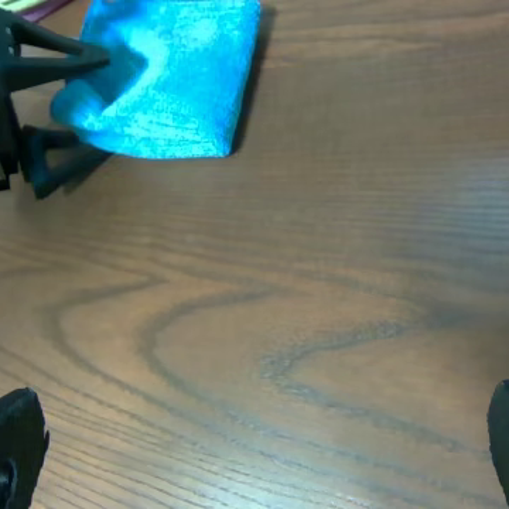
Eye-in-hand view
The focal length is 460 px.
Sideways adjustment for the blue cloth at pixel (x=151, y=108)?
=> left: 0.076 m
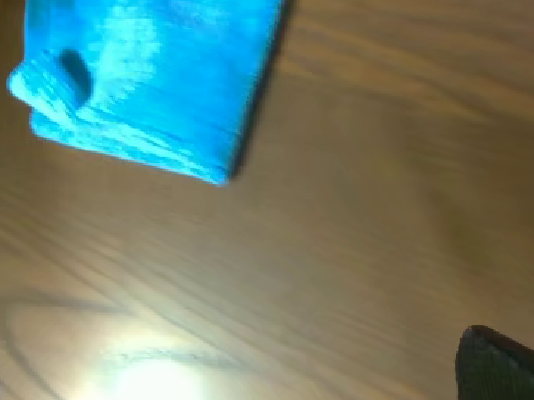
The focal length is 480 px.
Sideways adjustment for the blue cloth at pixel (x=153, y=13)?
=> left: 0.039 m
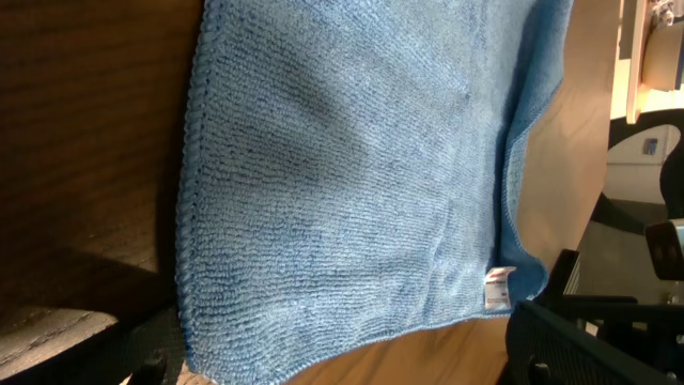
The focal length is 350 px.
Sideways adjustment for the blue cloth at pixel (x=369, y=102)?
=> right: 0.011 m
